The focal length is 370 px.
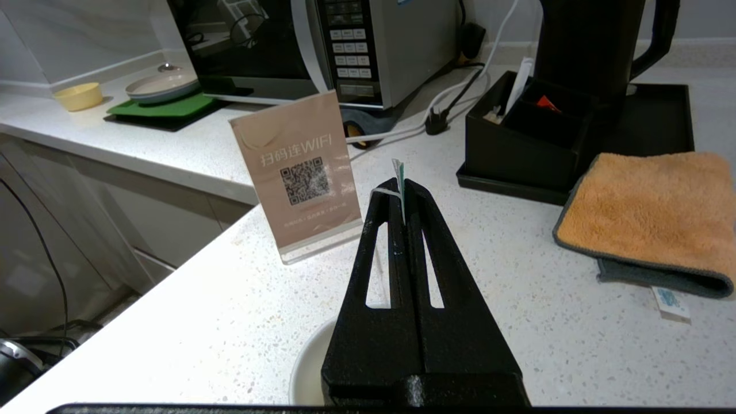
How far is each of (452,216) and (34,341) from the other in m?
1.285

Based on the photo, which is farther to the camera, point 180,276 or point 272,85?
point 272,85

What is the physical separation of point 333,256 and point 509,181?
21.7cm

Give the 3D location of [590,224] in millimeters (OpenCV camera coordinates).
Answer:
(218, 17, 363)

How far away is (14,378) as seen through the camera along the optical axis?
0.795 m

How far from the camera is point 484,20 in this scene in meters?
0.779

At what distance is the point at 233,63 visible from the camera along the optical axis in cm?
73.5

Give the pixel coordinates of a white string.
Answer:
[383, 191]

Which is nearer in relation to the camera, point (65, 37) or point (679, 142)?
point (679, 142)

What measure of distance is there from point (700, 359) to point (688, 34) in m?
0.657

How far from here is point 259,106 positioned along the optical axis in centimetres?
81.6

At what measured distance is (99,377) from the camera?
0.314 meters

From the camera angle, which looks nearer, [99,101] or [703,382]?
[703,382]

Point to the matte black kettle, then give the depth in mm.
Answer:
[586, 46], 480 mm

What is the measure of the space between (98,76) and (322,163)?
1.280m

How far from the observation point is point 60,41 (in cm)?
114.3

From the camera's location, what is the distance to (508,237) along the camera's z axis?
381 millimetres

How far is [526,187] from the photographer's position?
16.36 inches

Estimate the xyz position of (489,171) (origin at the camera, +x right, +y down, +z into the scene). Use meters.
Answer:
(0.140, -0.043, 0.434)
